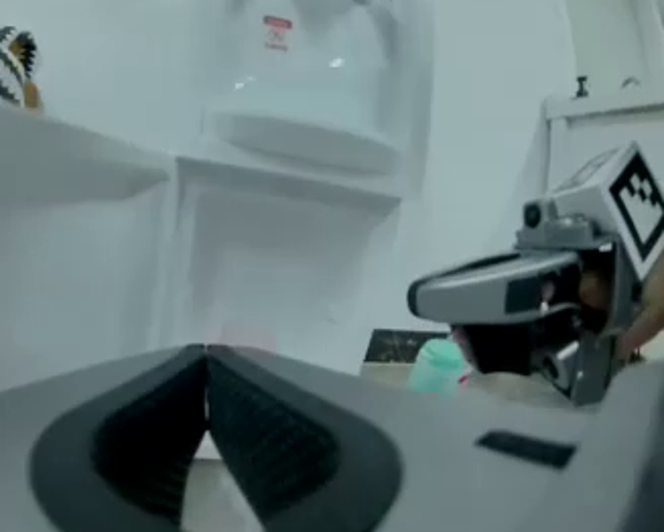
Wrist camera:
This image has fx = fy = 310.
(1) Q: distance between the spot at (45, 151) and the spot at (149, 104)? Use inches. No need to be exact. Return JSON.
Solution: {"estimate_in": 19}
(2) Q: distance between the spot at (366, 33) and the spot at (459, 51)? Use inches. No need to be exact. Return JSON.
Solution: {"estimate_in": 21}
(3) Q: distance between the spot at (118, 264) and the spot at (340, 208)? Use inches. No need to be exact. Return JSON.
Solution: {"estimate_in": 10}
